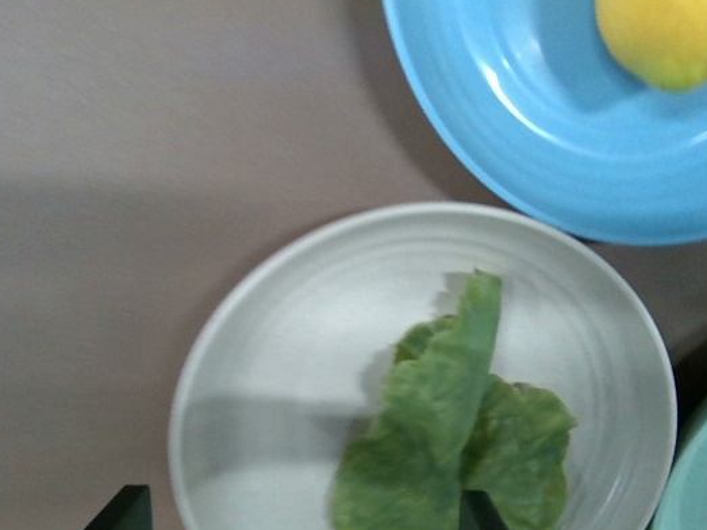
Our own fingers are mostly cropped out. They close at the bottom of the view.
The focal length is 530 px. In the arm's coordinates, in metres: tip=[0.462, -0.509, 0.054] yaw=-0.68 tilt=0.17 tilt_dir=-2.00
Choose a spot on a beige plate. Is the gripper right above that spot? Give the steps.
Beige plate: at (268, 431)
Going straight down, the gripper lands at: (308, 429)
Gap right in the image ≈ -0.017 m
Gap up in the image ≈ 0.000 m
Image right, in the arm's axes = (cos(yaw), sin(yaw)) = (cos(-0.68), sin(-0.68)) = (0.778, -0.629)
Image up, in the arm's axes = (-sin(yaw), cos(yaw)) = (0.629, 0.778)
Move = gap right × image right + gap up × image up = -0.017 × (0.778, -0.629) + 0.000 × (0.629, 0.778) = (-0.013, 0.011) m
New position = tip + move = (0.462, -0.509) + (-0.013, 0.011) = (0.449, -0.498) m
Length of the move = √((-0.013)² + 0.011²) = 0.017 m
Lined up (within 0.02 m)? 0.017 < 0.02, so yes
